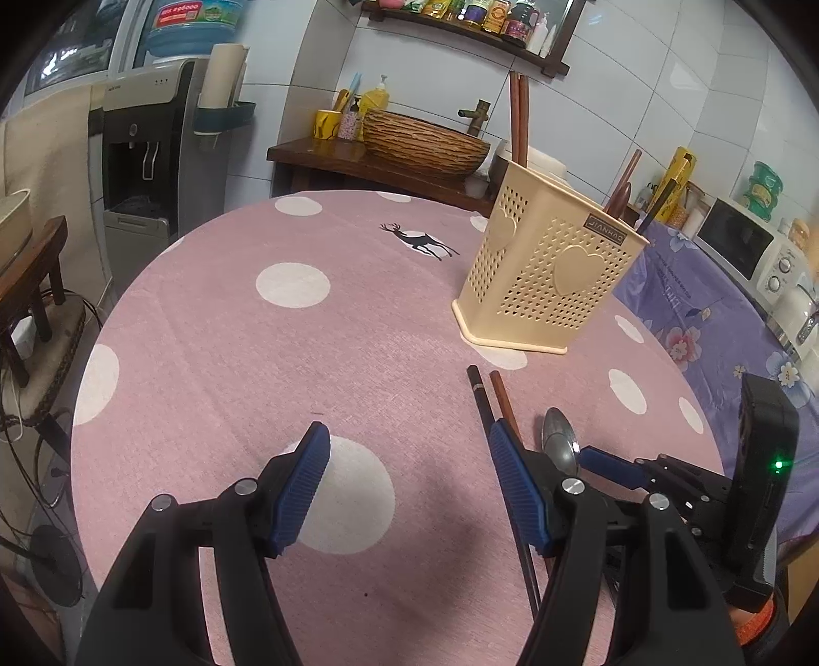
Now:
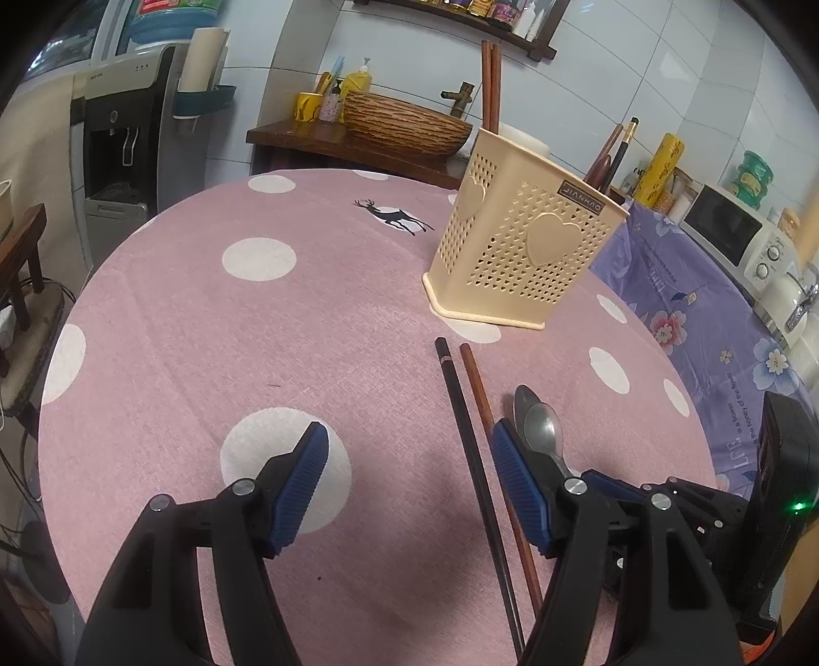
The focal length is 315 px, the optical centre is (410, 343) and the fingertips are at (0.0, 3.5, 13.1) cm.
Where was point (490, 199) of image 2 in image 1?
[520, 233]
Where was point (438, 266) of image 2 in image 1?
[468, 294]
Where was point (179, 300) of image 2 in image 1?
[215, 325]
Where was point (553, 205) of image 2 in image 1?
[579, 238]
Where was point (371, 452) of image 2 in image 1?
[412, 476]
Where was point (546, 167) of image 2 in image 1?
[573, 202]
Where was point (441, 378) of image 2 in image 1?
[474, 405]
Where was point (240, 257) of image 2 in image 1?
[274, 282]
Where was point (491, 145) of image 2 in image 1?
[521, 179]
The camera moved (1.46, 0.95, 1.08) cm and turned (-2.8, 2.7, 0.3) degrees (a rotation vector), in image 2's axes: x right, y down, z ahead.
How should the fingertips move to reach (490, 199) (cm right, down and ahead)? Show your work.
Match in image 1: (520, 233)
Lens distortion: too large to triangulate
Depth ≈ 19.8 cm
Right of the camera ≈ 5.6 cm
Down from the camera ≈ -10.1 cm
From the fingertips = (right, down, depth) − fingertips = (5.6, -10.1, 19.8) − (0.0, 3.5, 13.1) = (5.6, -13.6, 6.7) cm
Would closing now pinch that exact spot? no
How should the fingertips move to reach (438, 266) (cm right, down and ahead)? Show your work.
Match in image 1: (468, 294)
Lens distortion: small
Corrected for the turn = (468, 294) rotated by (2.8, -2.7, -0.3) degrees = (453, 278)
Shift in x = 453 − 438 = 15 px
Pixels from centre = 453 − 410 = 43 px
Depth = (focal length × move right − pixels from centre × move ahead) ÷ shift = (315 × 1.46 − 43 × 1.08) ÷ 15 = (459.9 − 46.44) ÷ 15 = 413.46 ÷ 15 = 27.6 cm
Right of the camera ≈ 2.6 cm
Down from the camera ≈ -7.0 cm
From the fingertips = (right, down, depth) − fingertips = (2.6, -7.0, 27.6) − (0.0, 3.5, 13.1) = (2.6, -10.5, 14.5) cm
Would closing now pinch that exact spot? no
